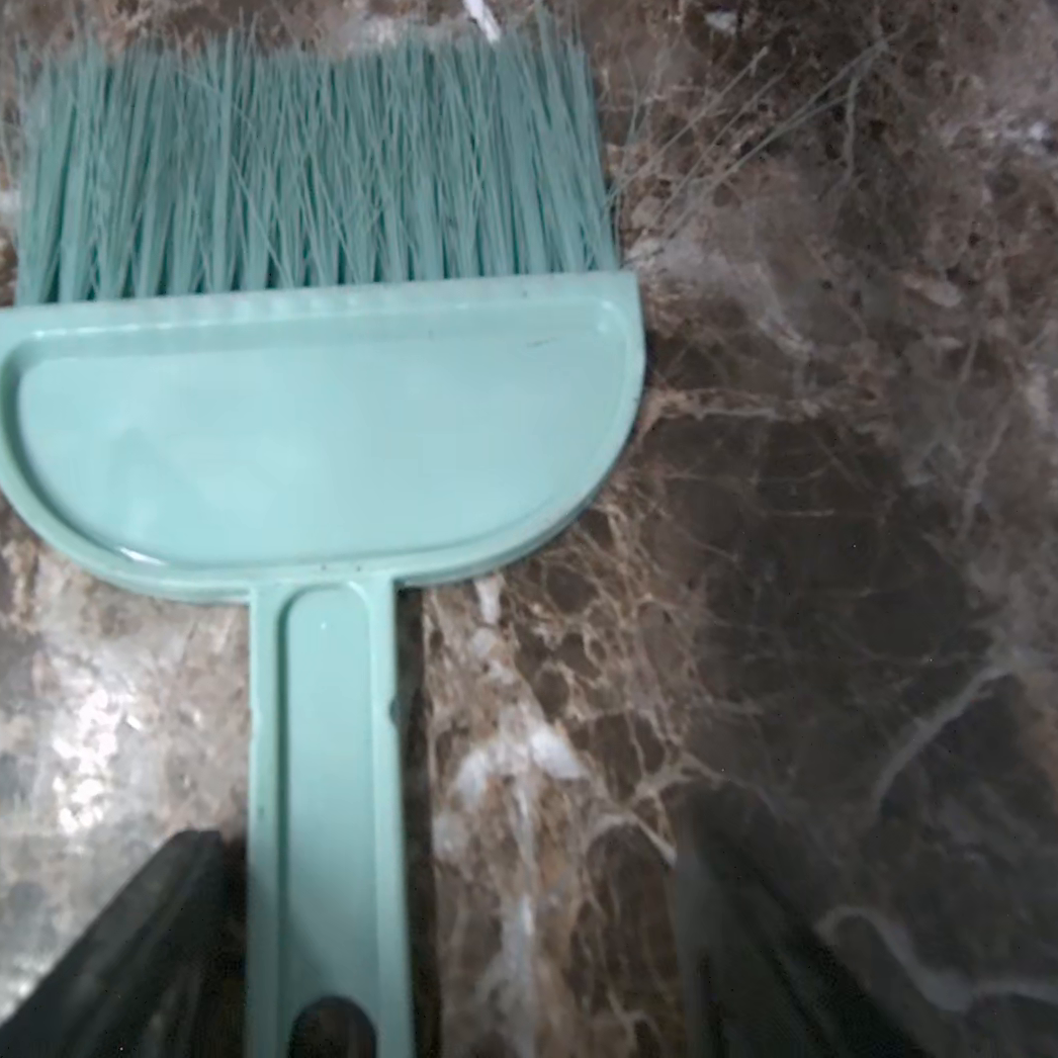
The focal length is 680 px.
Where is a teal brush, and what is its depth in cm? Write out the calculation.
Position in the image: (312, 364)
Edges: (295, 51), (341, 997)
Span in the image = sqrt((341 - 295)^2 + (997 - 51)^2) = 947 px
True span: about 17.7 cm
Depth = focal length * true span / span in the image = 680 * 17.7 / 947 = 12.7 cm
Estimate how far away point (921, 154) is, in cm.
15.5
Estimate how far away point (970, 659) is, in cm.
11.1
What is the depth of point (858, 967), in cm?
9.5
